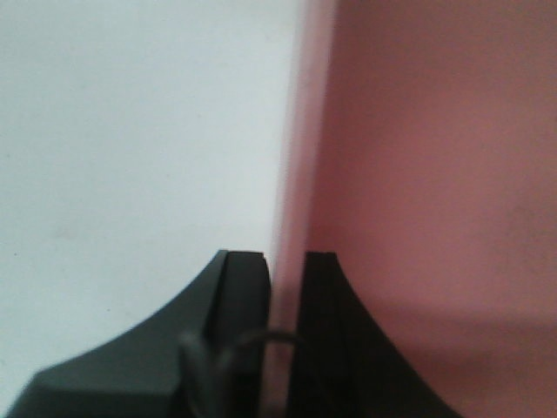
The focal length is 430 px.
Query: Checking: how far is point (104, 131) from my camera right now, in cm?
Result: Roughly 20.4 cm
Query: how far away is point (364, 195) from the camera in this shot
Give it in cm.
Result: Roughly 17.6 cm
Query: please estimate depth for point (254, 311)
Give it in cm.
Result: Roughly 8.9 cm
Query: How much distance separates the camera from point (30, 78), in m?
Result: Roughly 0.201 m
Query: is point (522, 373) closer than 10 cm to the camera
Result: No
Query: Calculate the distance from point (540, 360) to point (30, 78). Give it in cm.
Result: Roughly 25.3 cm
